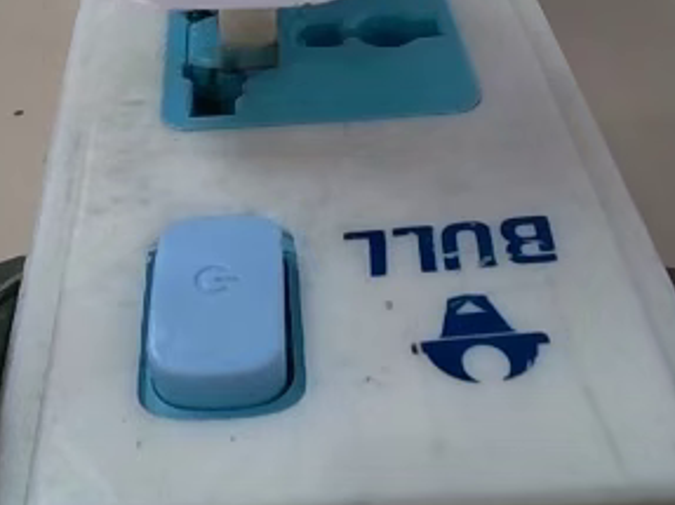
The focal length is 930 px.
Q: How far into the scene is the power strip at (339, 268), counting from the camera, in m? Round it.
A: 0.08
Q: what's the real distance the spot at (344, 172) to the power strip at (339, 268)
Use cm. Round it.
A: 1
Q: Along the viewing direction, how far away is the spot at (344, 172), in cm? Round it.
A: 8
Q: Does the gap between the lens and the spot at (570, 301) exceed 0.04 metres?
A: yes
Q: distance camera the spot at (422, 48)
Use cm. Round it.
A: 10
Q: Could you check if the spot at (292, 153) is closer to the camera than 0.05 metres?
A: no
